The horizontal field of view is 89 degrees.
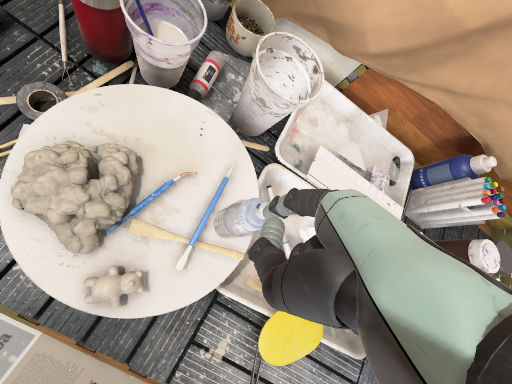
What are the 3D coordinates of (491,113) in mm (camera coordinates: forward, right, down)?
(469, 426, -142)

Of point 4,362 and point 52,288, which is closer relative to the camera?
point 52,288

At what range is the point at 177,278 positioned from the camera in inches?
11.99

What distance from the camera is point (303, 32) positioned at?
0.54m

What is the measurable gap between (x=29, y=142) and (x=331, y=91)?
51.0 centimetres

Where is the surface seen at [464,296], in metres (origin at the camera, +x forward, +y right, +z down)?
(0.063, 0.051, 0.026)

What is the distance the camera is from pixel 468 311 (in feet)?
0.20

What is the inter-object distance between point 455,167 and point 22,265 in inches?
27.19

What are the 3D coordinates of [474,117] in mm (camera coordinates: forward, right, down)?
(493, 416, -142)

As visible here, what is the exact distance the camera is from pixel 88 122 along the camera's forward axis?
11.92 inches

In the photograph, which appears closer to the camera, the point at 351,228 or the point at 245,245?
the point at 351,228

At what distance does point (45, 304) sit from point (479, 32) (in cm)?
71.1

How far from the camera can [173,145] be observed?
33.6 centimetres

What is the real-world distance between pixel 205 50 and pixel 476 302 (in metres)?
0.52

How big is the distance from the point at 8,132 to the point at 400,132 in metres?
0.73

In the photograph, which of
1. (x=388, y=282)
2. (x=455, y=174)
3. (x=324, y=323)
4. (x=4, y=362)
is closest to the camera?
(x=388, y=282)

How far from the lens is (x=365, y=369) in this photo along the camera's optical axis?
0.46 m

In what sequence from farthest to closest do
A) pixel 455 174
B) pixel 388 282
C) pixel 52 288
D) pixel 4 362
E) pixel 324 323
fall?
pixel 455 174 → pixel 4 362 → pixel 52 288 → pixel 324 323 → pixel 388 282

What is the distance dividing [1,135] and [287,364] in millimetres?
514

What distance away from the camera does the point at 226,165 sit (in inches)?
14.14

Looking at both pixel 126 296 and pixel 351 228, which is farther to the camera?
pixel 126 296

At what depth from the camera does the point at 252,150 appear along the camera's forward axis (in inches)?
18.36

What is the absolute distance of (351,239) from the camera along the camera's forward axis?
100mm
